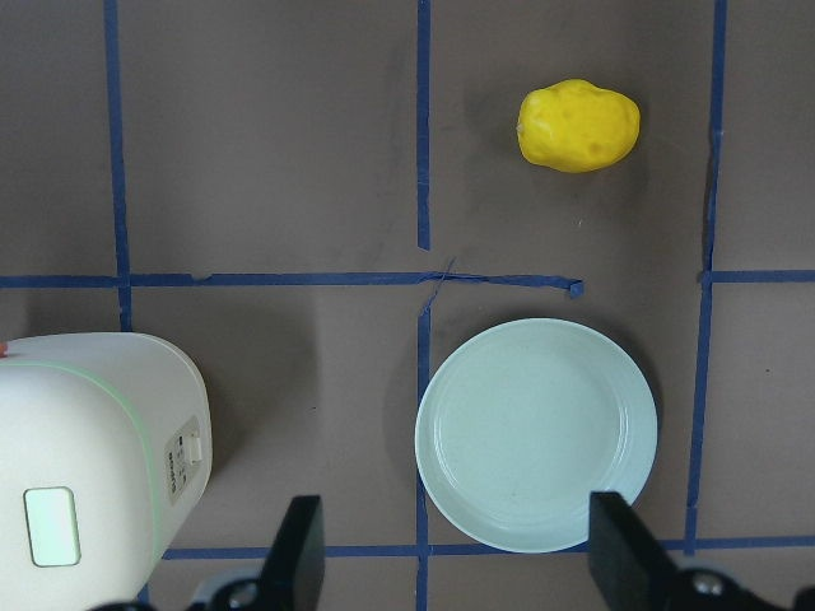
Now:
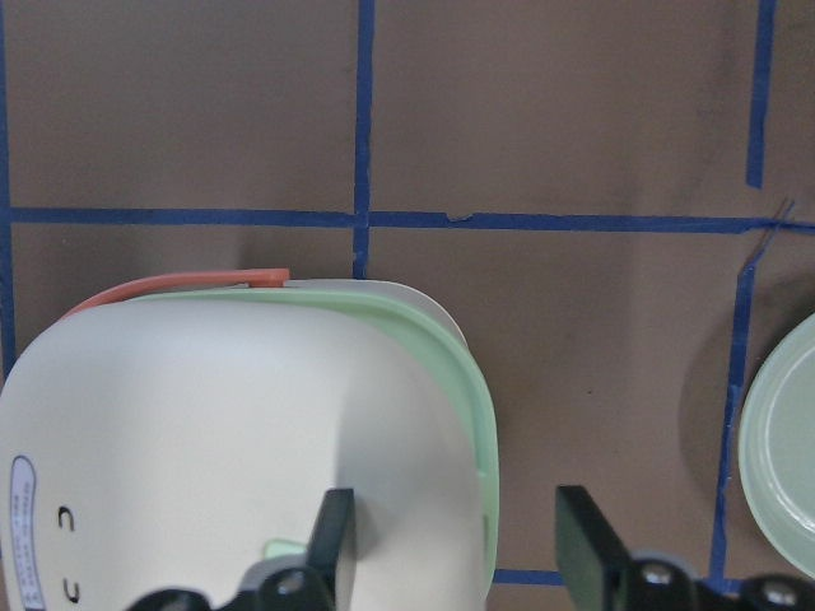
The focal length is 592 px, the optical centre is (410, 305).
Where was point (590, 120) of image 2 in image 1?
[297, 201]
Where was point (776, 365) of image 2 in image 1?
[440, 383]
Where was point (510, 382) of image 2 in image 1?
[251, 403]
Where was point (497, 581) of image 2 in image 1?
[253, 558]
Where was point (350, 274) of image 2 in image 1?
[118, 324]
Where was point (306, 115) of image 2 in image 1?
[73, 201]
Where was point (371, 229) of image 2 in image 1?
[132, 288]
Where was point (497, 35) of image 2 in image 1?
[220, 137]
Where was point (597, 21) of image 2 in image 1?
[296, 125]
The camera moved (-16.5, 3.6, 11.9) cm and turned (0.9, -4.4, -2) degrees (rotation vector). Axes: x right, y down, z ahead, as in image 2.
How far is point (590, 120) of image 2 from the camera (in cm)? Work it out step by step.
Same point in image 1: (297, 201)
Lens distortion: small
With the camera's turn undone = (297, 201) rotated by (-0.9, 4.4, 2) degrees = (347, 209)
Disparity in x = 347 - 590 = -243 px
Pixels from centre = 347 - 410 = -63 px
Depth = (focal length * move right - pixels from centre * move ahead) / disparity = (592 * (-16.5) - (-63) * 11.9) / (-243) = (-9768 - (-749.7)) / (-243) = -9018.3 / (-243) = 37.1 cm
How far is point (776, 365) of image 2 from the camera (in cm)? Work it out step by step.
Same point in image 1: (440, 383)
Lens distortion: small
With the camera's turn undone = (440, 383) rotated by (-0.9, 4.4, 2) degrees = (483, 395)
Disparity in x = 483 - 776 = -293 px
Pixels from centre = 483 - 410 = 73 px
Depth = (focal length * move right - pixels from centre * move ahead) / disparity = (592 * (-16.5) - 73 * 11.9) / (-293) = (-9768 - 868.7) / (-293) = -10636.7 / (-293) = 36.3 cm
